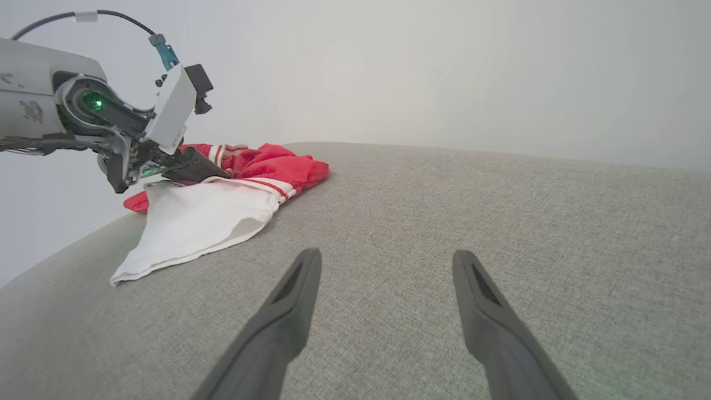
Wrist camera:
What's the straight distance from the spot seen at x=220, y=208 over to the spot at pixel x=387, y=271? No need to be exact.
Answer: around 19 centimeters
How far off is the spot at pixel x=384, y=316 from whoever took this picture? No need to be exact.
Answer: around 15 centimeters
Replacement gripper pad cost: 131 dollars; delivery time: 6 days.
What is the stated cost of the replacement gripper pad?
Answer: 131 dollars
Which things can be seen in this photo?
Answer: There is a robot arm with a gripper, red and white fabric, a grey surface, a pale wall, and two dark gripper fingers in the foreground.
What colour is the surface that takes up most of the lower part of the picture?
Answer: The surface is grey.
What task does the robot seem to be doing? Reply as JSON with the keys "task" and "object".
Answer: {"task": "handling fabric", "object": "red and white cloth"}
